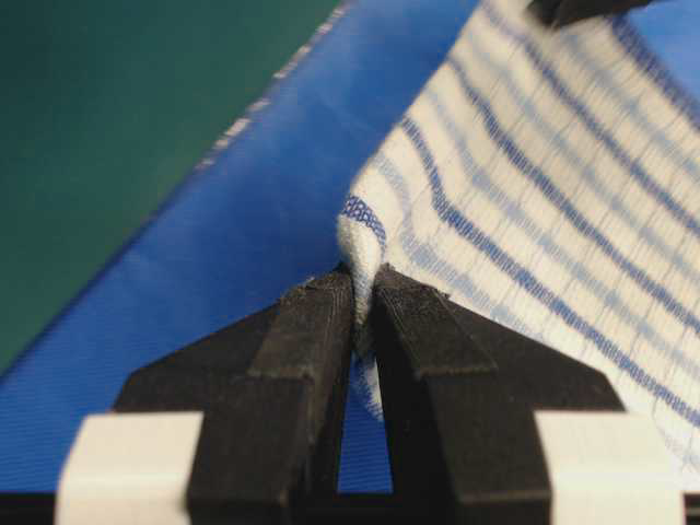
Estimate how far from the lens pixel (326, 236) is. Give it in meters. Roughly is fine. 0.23 m.
Distance between pixel (156, 167) and pixel (90, 28) please
Give it in meters. Roughly is fine. 0.07 m.
Find the real distance, not the image one, between pixel (627, 214) and pixel (280, 117). Give it in meters. Roughly is fine. 0.12 m.
Pixel (81, 60) is how far from the camera, in meters? Roughly is fine. 0.25 m.
I need to know: is pixel (658, 380) nearer the camera than pixel (90, 28) is? Yep.
distance camera pixel (627, 214)
Give it in meters. Roughly is fine. 0.24 m.
please estimate depth for pixel (280, 117)
Give it in meters. Roughly is fine. 0.25 m.
